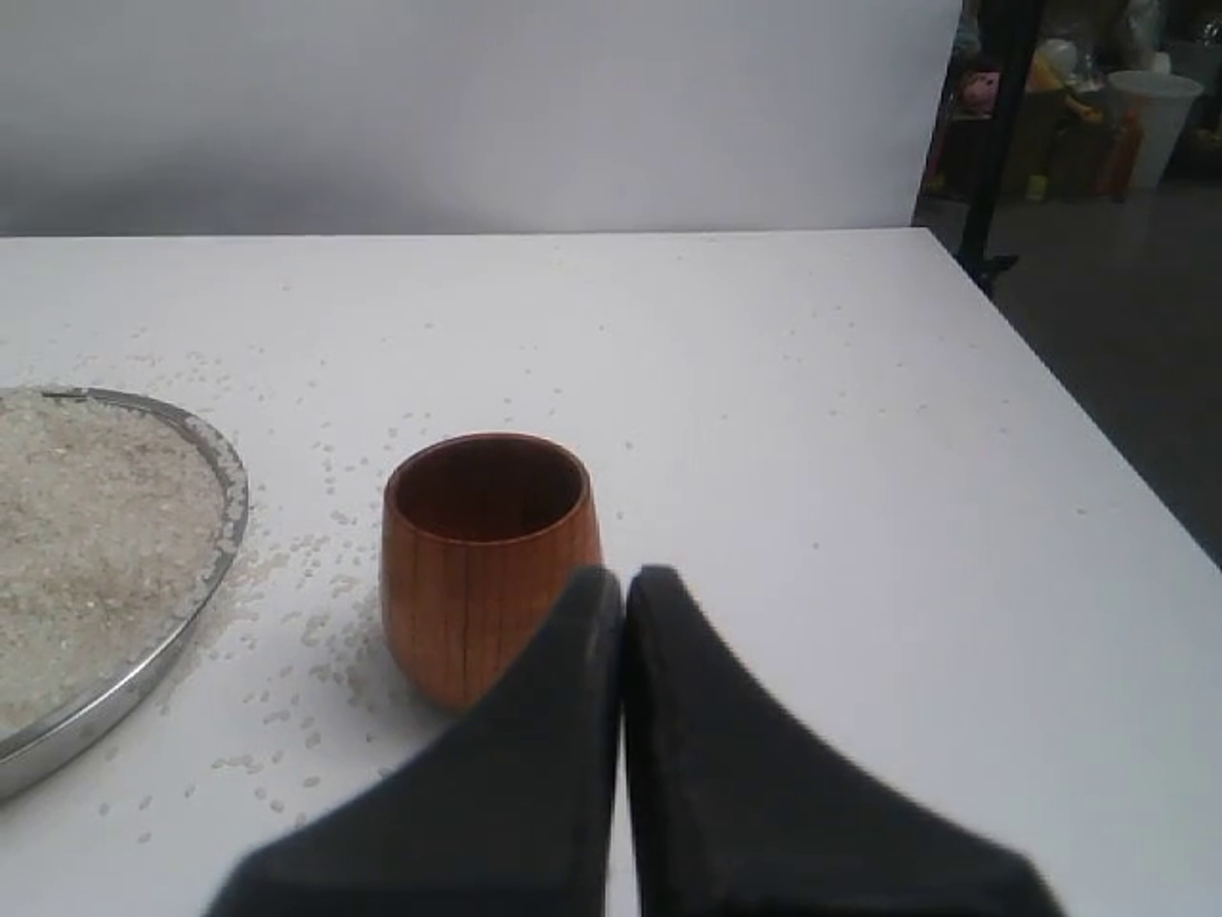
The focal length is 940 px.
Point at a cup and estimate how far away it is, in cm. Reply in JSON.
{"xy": [485, 562], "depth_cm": 28.5}
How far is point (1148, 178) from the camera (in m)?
3.320
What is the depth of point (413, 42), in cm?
64.9
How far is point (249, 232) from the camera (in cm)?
73.5
